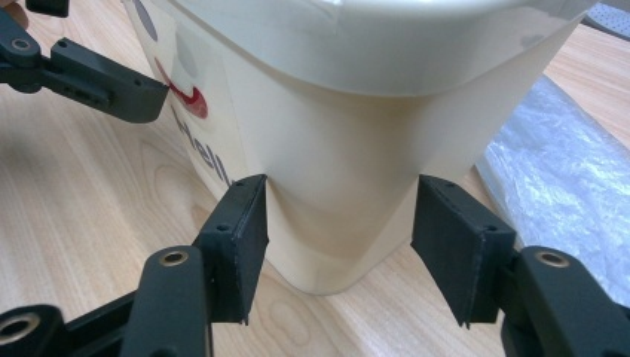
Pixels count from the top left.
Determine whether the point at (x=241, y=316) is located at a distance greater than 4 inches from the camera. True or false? false
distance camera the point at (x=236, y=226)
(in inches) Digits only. 2.9
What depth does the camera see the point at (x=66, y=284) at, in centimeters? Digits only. 16.3
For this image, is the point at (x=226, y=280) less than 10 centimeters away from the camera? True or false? true
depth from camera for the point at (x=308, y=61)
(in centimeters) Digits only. 6.4
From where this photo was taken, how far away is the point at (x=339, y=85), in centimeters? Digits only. 6.4
